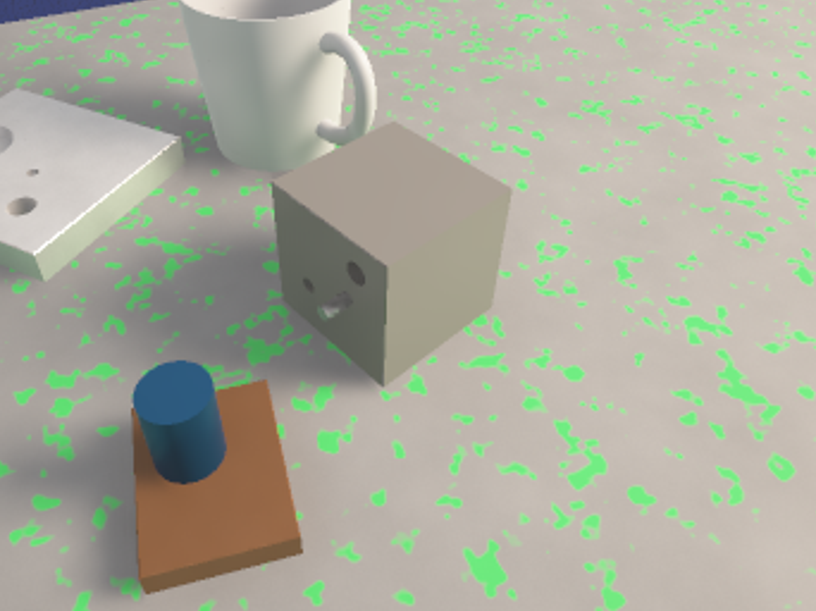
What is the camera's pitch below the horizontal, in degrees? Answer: 46°.
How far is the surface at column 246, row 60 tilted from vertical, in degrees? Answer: 5°.
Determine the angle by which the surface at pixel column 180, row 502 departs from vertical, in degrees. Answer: 90°.
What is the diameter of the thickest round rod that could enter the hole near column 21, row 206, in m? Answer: 0.014 m.
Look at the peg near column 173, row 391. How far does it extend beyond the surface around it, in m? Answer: 0.033 m.
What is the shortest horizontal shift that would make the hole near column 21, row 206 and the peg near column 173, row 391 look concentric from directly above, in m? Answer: 0.160 m.
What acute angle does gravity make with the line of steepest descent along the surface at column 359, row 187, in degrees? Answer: 90°.
